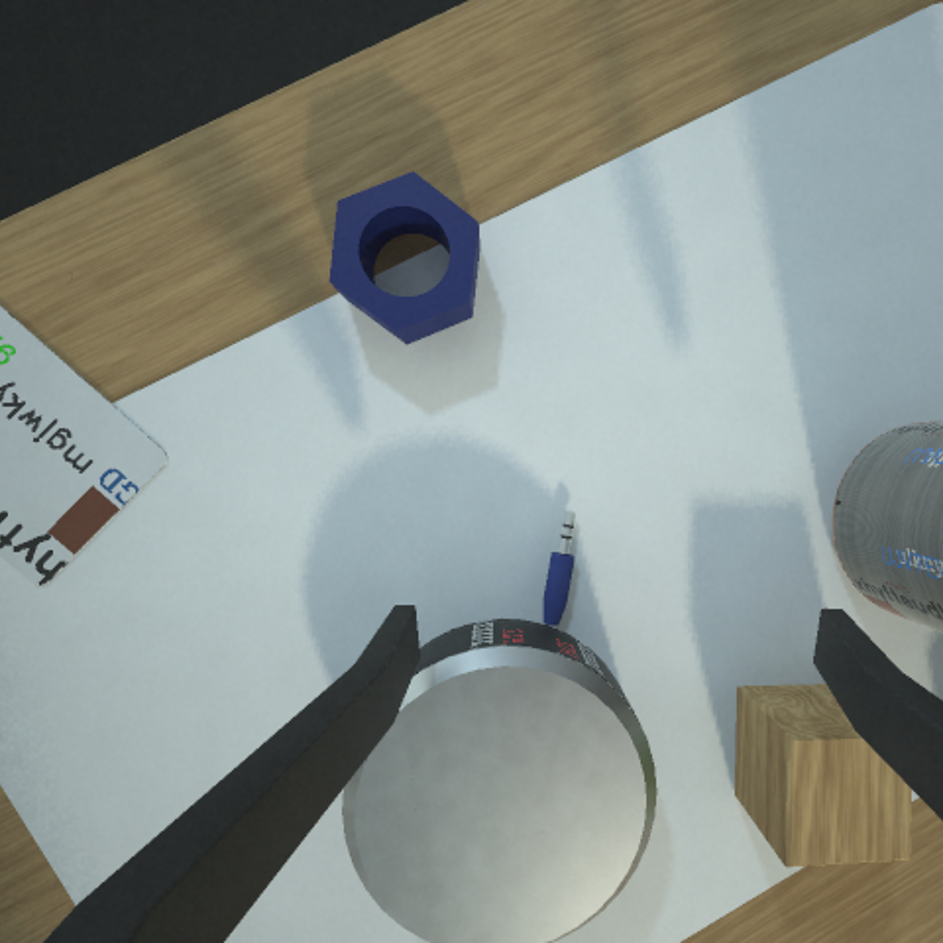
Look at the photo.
lateral offset of the can at (503, 790) from the gripper fingers in cm? Reply in plain English.
Close to 2.8 centimetres left.
Camera frame question: should the TCP go up or down to point at the nut? Reply in plain English.
Nudge it up.
Does the plug appear on the left or right relative to the tool tip? Reply in plain English.
Left, no doubt.
if the hand moves 10 centimetres straight ahead, does it still fall short of the nut
Write 1 for yes and 0 for no.
0
Relative to the gripper's current aim, how far over and up or down is the card in cm? Reply in plain English.
Needs 17.3 centimetres left and 4.1 centimetres up to point at the card.
What planar nudge makes the fingers point straight at the cube at (816, 780) in cm? Reply in plain English.
5.7 centimetres right and 4.7 centimetres down, roughly.
